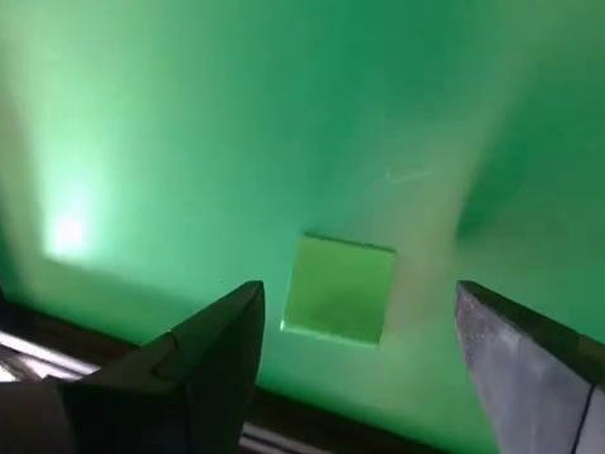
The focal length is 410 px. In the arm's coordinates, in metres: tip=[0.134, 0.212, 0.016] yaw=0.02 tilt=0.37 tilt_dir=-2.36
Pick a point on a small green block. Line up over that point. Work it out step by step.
Small green block: at (339, 293)
Where the gripper would land: (376, 260)
Offset right in the picture: about -0.009 m
Offset up in the picture: about -0.009 m
Picture right, in the arm's axes = (cos(yaw), sin(yaw)) = (cos(0.02), sin(0.02)) = (1.000, 0.020)
Picture up, in the arm's axes = (-sin(yaw), cos(yaw)) = (-0.020, 1.000)
Move = offset right * picture right + offset up * picture up = -0.009 * (1.000, 0.020) + (-0.009) * (-0.020, 1.000) = (-0.009, -0.009) m
New position = tip + move = (0.134, 0.212) + (-0.009, -0.009) = (0.125, 0.203) m
Length of the move = sqrt((-0.009)^2 + (-0.009)^2) = 0.013 m
Lined up already (within 0.02 m)? 0.013 < 0.02, so yes
